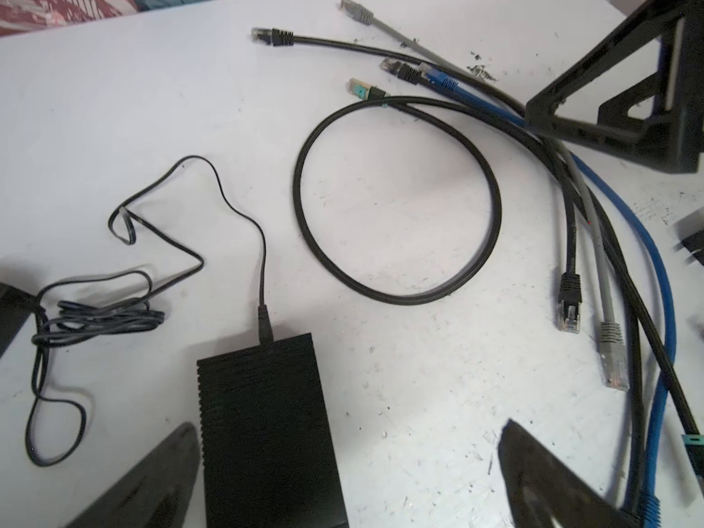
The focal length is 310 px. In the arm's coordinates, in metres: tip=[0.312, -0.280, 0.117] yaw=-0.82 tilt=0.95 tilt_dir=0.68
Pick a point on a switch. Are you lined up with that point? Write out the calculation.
Switch: at (265, 433)
Where the gripper would land if lowered vertically: (329, 435)
Gap right in the picture ≈ -0.033 m
Gap up in the picture ≈ 0.001 m
Picture right, in the arm's axes = (cos(yaw), sin(yaw)) = (cos(-0.82), sin(-0.82)) = (0.682, -0.731)
Picture up, in the arm's axes = (-sin(yaw), cos(yaw)) = (0.731, 0.682)
Move = gap right · picture right + gap up · picture up = -0.033 · (0.682, -0.731) + 0.001 · (0.731, 0.682) = (-0.022, 0.025) m
New position = tip + move = (0.312, -0.280) + (-0.022, 0.025) = (0.290, -0.255) m
Distance to move = √((-0.022)² + 0.025²) = 0.033 m
Lined up (within 0.02 m)? 0.033 ≥ 0.02, so no
